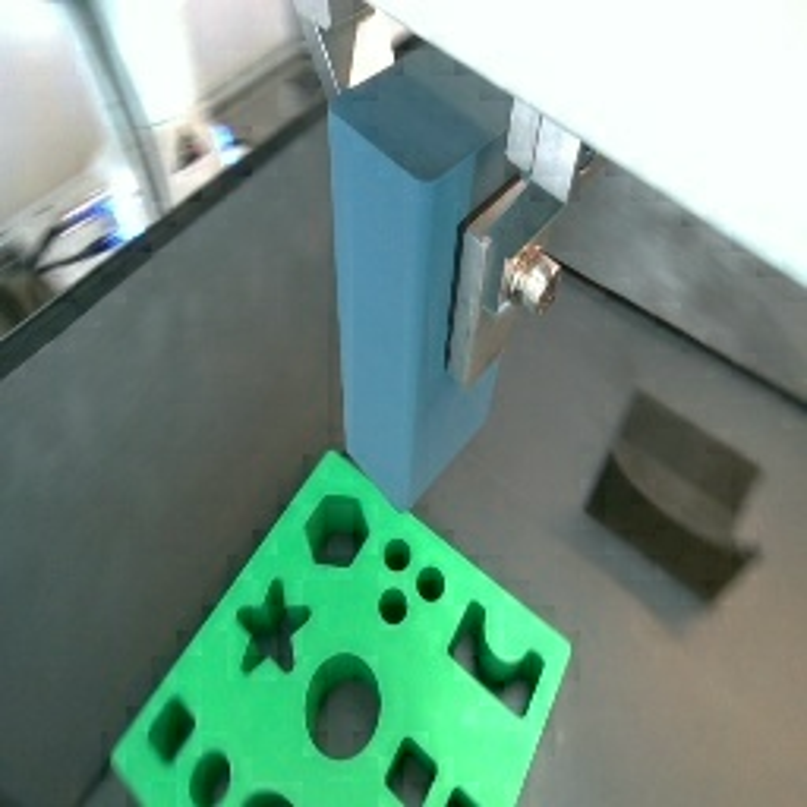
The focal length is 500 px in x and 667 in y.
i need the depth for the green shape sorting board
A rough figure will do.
36 cm
